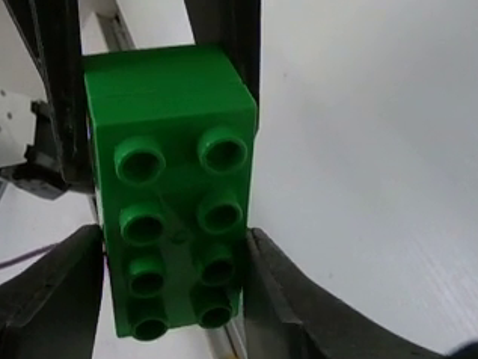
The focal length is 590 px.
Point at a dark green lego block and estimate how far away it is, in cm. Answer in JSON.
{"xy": [172, 109], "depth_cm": 11.5}
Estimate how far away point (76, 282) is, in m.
0.111
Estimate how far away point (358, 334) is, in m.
0.080
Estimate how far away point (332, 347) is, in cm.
7.3
